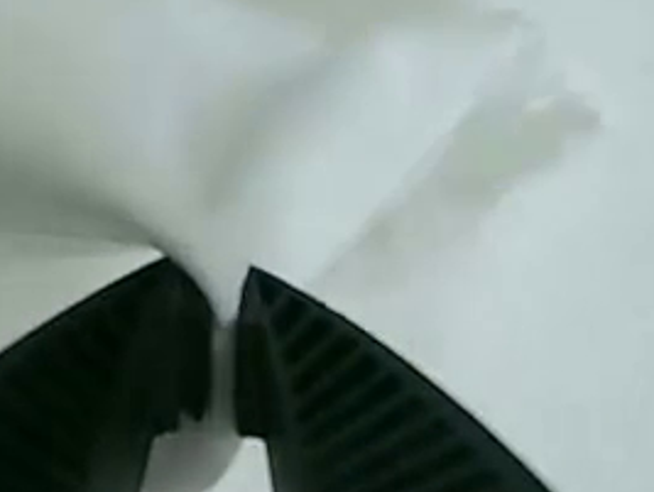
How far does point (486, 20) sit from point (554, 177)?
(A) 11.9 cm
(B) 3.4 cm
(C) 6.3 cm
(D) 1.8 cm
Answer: (B) 3.4 cm
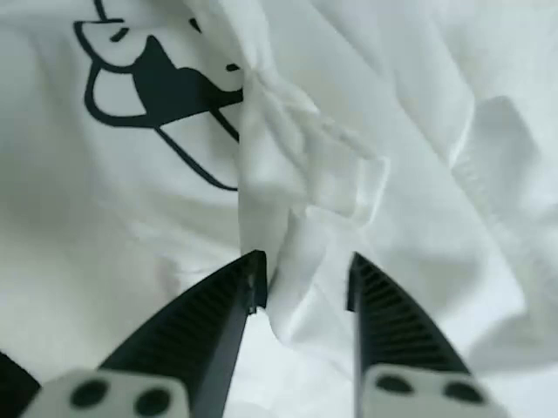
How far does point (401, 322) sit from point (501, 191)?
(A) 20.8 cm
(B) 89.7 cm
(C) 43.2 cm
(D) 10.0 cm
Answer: (D) 10.0 cm
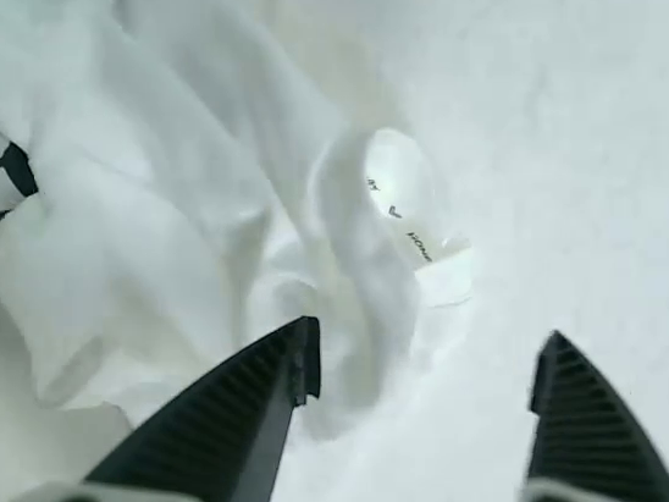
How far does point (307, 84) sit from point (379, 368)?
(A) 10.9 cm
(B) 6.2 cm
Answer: (A) 10.9 cm
